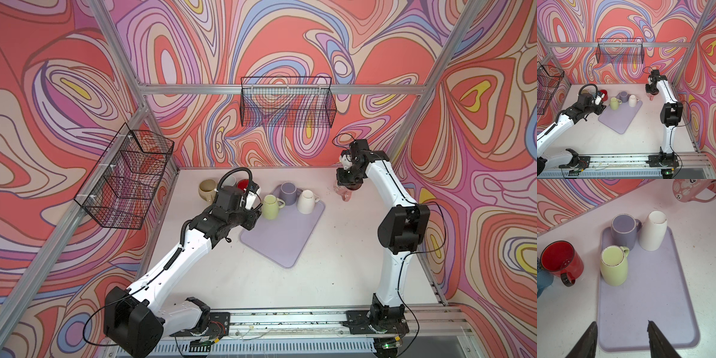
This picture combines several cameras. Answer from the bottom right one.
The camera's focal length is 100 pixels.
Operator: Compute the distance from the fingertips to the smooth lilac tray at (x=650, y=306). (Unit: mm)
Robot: 228 mm
